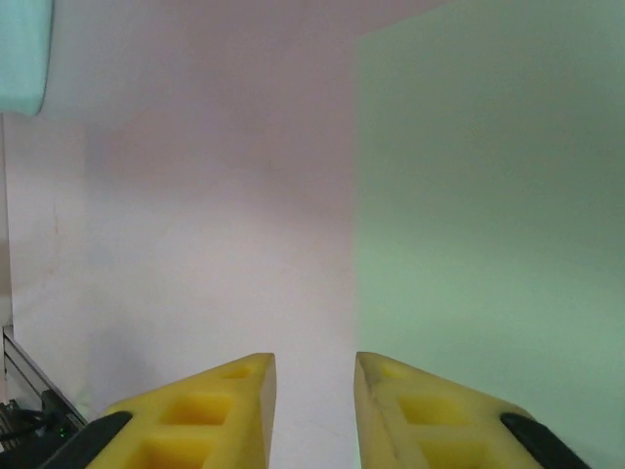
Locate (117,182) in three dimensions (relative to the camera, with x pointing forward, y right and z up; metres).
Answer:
(0.315, -0.159, 0.043)

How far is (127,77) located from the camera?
292mm

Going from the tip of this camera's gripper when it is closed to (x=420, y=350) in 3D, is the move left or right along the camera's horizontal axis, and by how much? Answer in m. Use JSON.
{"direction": "right", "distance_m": 0.043}

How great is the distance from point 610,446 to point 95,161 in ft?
1.26

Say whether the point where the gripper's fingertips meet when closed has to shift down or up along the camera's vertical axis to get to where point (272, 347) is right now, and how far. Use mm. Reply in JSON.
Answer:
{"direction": "down", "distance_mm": 27}

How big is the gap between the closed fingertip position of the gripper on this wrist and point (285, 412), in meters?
0.13

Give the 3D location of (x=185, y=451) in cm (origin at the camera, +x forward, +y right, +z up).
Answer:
(6.0, -2.0, -3.4)

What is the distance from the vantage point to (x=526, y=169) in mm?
124

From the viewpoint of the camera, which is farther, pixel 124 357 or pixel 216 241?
pixel 124 357

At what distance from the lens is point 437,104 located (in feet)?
0.46

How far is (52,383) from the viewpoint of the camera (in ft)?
1.55

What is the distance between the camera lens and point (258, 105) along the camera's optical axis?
20.2 centimetres

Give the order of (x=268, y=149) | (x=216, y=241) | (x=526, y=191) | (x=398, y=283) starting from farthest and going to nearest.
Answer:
(x=216, y=241) → (x=268, y=149) → (x=398, y=283) → (x=526, y=191)

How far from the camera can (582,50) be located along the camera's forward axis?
0.370ft

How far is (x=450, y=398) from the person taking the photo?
70mm

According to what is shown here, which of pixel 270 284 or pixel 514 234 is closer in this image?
pixel 514 234

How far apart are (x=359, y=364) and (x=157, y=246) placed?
0.23 m

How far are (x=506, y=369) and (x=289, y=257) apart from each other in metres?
0.11

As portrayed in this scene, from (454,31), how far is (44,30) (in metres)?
0.42

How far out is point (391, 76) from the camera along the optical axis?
0.15 metres

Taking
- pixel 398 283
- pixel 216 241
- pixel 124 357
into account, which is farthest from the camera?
pixel 124 357

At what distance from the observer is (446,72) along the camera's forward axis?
5.45 inches

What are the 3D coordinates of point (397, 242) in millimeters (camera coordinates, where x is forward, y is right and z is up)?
(156, 35, -3)

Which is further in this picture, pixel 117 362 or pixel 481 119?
pixel 117 362

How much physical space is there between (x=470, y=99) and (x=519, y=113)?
1.7 cm

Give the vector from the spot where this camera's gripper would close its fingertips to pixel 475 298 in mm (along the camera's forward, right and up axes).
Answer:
(44, 58, 11)

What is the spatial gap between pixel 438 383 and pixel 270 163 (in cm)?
14.9
